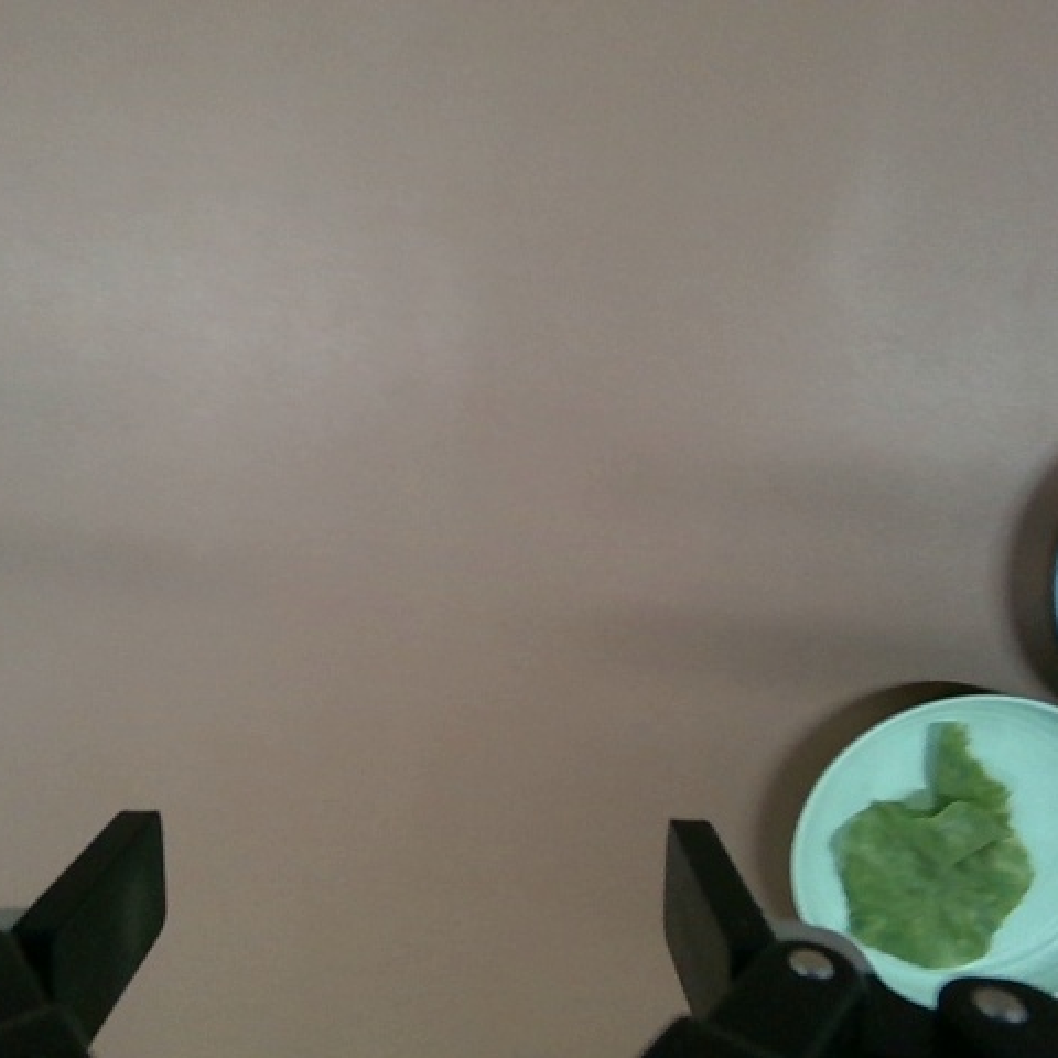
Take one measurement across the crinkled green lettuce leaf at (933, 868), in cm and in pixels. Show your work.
True size ~ 12.5 cm
Opposite edges: (865, 943), (1006, 788)
Size in pixels = sqrt((1006 - 865)**2 + (943 - 788)**2) = 210 px
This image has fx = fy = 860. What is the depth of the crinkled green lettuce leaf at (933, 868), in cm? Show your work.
Distance = focal length * true size / size in pixels = 860 * 12.5 / 210 = 51.2 cm
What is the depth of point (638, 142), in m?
0.454
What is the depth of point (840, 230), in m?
0.454
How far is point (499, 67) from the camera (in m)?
0.452
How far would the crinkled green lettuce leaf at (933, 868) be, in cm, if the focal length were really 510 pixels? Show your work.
Distance = focal length * true size / size in pixels = 510 * 12.5 / 210 = 30.4 cm
